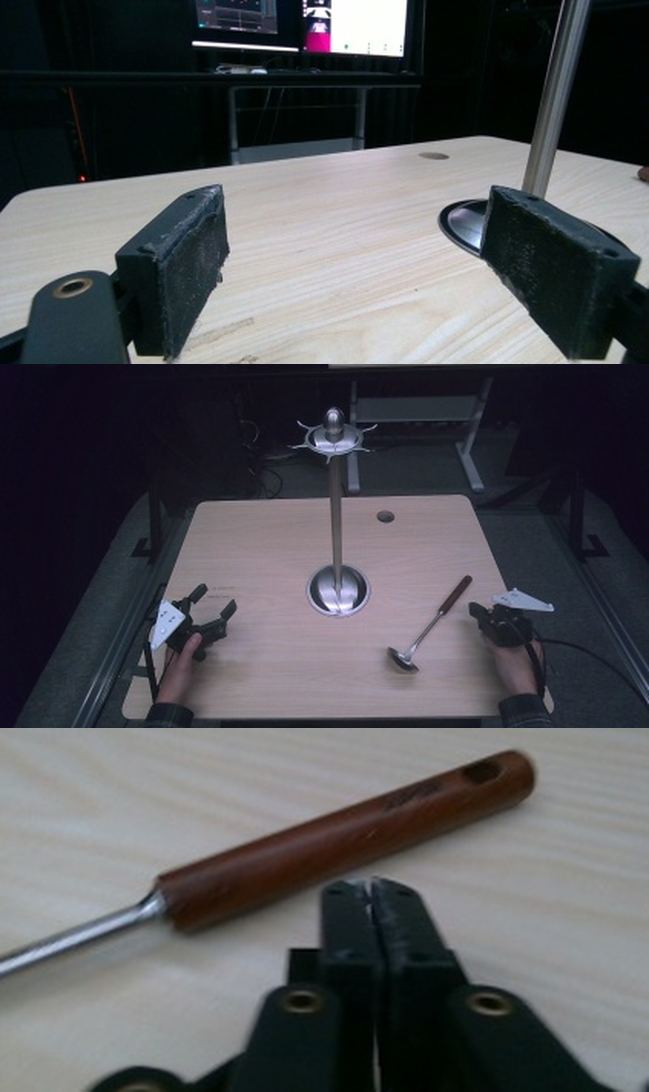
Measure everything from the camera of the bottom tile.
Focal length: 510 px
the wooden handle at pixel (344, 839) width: 1.7 cm
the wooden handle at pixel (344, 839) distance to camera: 14.8 cm
